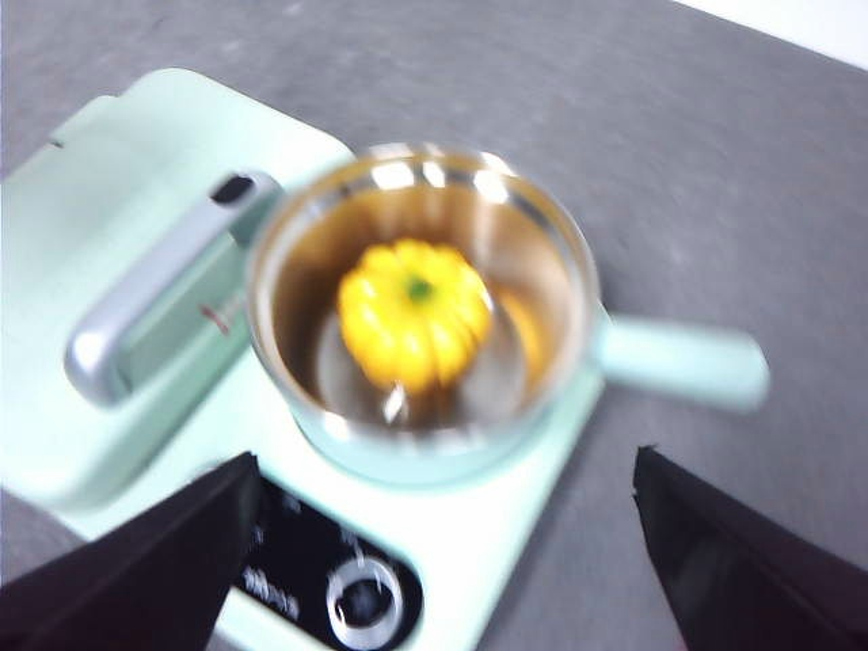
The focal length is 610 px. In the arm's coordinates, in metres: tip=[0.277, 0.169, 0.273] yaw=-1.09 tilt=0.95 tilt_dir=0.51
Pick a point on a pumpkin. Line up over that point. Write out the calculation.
Pumpkin: at (414, 309)
Where the gripper would land: (457, 613)
Offset right in the image ≈ -0.021 m
Offset up in the image ≈ 0.127 m
Image right, in the arm's axes = (cos(yaw), sin(yaw)) = (cos(-1.09), sin(-1.09)) = (0.462, -0.887)
Image up, in the arm's axes = (-sin(yaw), cos(yaw)) = (0.887, 0.462)
Move = offset right * image right + offset up * image up = -0.021 * (0.462, -0.887) + 0.127 * (0.887, 0.462) = (0.103, 0.077) m
Goal = tip + move = (0.277, 0.169) + (0.103, 0.077) = (0.380, 0.246) m
Length of the move = sqrt(0.103^2 + 0.077^2) = 0.129 m
Lined up to begin with (within 0.02 m)? 0.129 >= 0.02, so no
